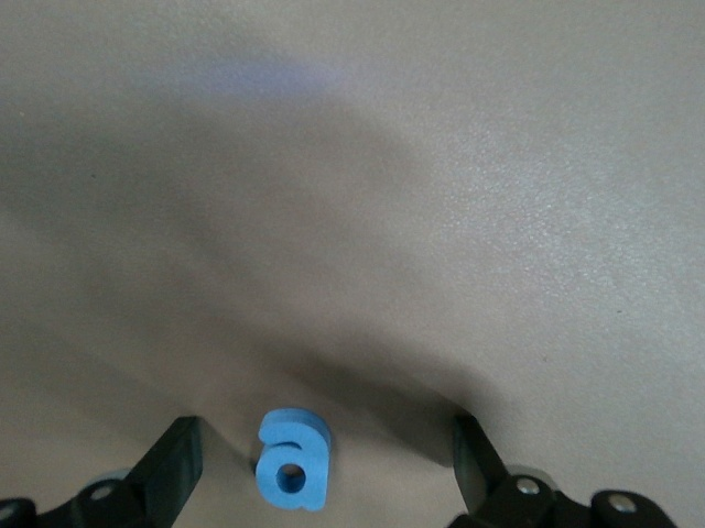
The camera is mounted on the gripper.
How far must I translate sideways so my jaws align with the blue foam letter @ (294, 437)?
left 0.9 cm
